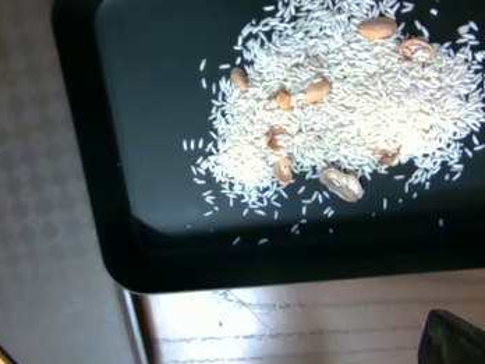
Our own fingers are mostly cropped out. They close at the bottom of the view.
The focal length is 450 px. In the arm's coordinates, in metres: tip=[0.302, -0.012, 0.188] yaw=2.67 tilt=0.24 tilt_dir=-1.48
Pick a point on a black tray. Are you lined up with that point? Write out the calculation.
Black tray: pixel (154, 10)
Spot straight below the gripper: (233, 168)
Error right in the image ~ -0.049 m
Error up in the image ~ 0.094 m
Image right, in the arm's axes = (cos(yaw), sin(yaw)) = (cos(2.67), sin(2.67)) = (-0.891, 0.454)
Image up, in the arm's axes = (-sin(yaw), cos(yaw)) = (-0.454, -0.891)
Move = error right * image right + error up * image up = -0.049 * (-0.891, 0.454) + 0.094 * (-0.454, -0.891) = (0.001, -0.106) m
Goal = tip + move = (0.302, -0.012) + (0.001, -0.106) = (0.303, -0.118) m
Distance to move = sqrt(0.001**2 + (-0.106)**2) = 0.106 m
Lined up (within 0.02 m)? 0.106 >= 0.02, so no
